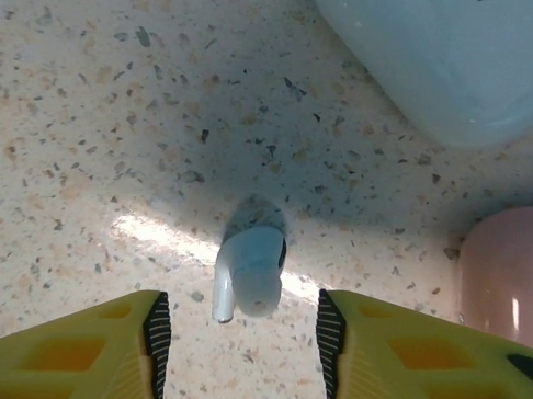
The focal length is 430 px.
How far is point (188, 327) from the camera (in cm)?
12.8
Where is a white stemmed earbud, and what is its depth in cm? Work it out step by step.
Pixel: (250, 258)
Edges: (247, 314), (252, 228)
Span in the image = √((252 − 247)² + (314 − 228)²) = 86 px
Actual span ≈ 2.2 cm
Depth = focal length × actual span ÷ span in the image = 430 × 2.2 ÷ 86 = 11.0 cm
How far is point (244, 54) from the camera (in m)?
0.11
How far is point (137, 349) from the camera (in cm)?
6.9
